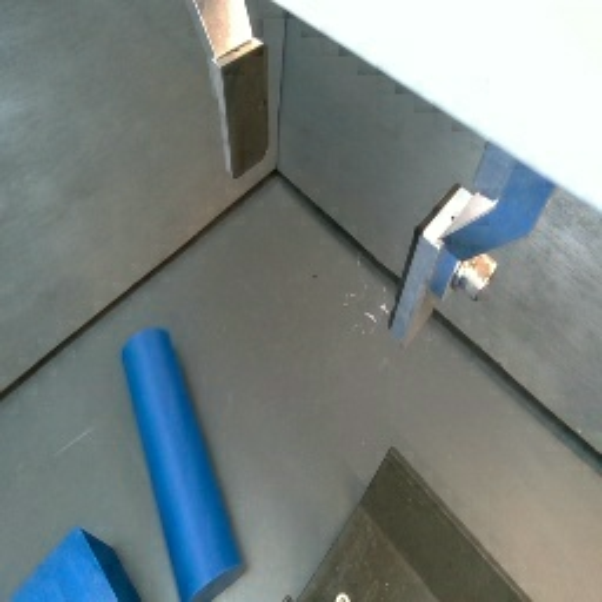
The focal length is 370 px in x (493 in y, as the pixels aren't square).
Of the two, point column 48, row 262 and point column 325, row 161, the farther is point column 325, row 161.
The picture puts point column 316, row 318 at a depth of 0.343 metres.
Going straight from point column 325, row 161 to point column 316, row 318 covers 0.137 metres.
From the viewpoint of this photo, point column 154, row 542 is 0.256 metres away.
